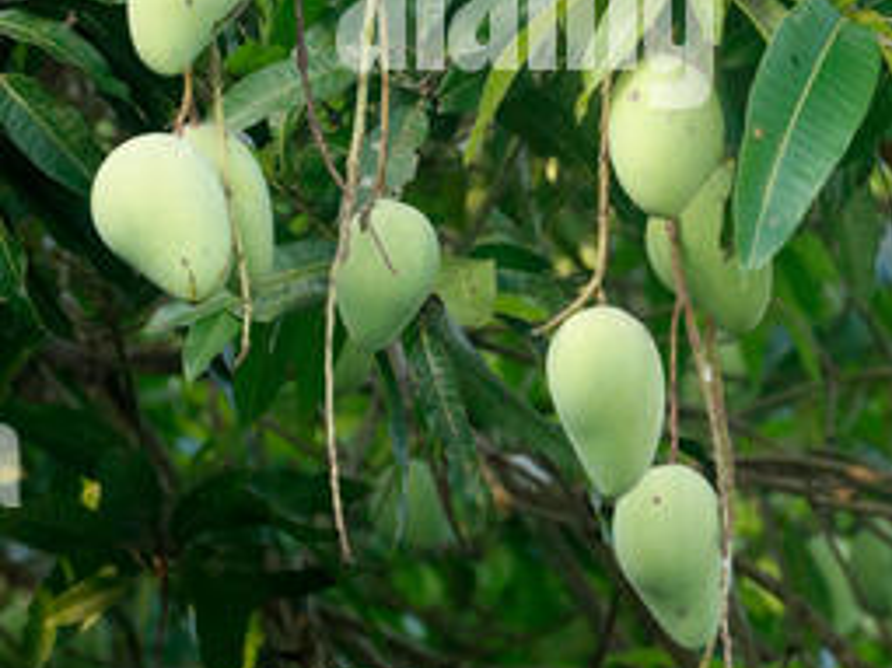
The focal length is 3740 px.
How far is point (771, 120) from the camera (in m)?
2.118
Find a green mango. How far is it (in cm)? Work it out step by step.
Location: (606, 393)
Edge pixels: (592, 309), (620, 494)
Size in pixels = √((620 - 592)² + (494 - 309)²) = 187 px
True size ≈ 10.7 cm
Distance from the camera = focal length · true size / size in pixels = 3740 · 10.7 / 187 = 214.0 cm
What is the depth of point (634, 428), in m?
2.147
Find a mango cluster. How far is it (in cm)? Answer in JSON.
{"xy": [204, 162], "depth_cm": 212.7}
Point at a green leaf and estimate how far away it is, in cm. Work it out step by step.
Location: (799, 124)
Edge pixels: (750, 267), (837, 12)
Size in pixels = √((837 - 750)² + (267 - 12)²) = 269 px
True size ≈ 15.3 cm
Distance from the camera = focal length · true size / size in pixels = 3740 · 15.3 / 269 = 212.7 cm
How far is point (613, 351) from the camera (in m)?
2.136
